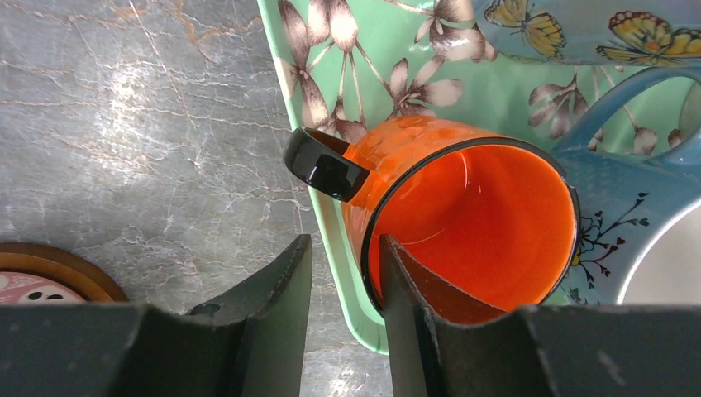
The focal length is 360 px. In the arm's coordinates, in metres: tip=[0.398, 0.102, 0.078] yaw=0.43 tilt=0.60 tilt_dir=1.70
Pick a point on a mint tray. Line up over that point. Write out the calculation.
Mint tray: pixel (378, 59)
Where the gripper would land: (328, 202)
Gap right in the image ≈ 0.030 m
Gap up in the image ≈ 0.074 m
Image right, in the arm's axes = (cos(yaw), sin(yaw)) = (cos(0.43), sin(0.43)) = (0.909, 0.417)
Image up, in the arm's axes = (-sin(yaw), cos(yaw)) = (-0.417, 0.909)
Move = gap right × image right + gap up × image up = 0.030 × (0.909, 0.417) + 0.074 × (-0.417, 0.909) = (-0.004, 0.080) m
Goal = tip + move = (0.398, 0.102) + (-0.004, 0.080) = (0.394, 0.182) m
Length of the move = √((-0.004)² + 0.080²) = 0.080 m
Already lined up (within 0.02 m)? 0.080 ≥ 0.02, so no
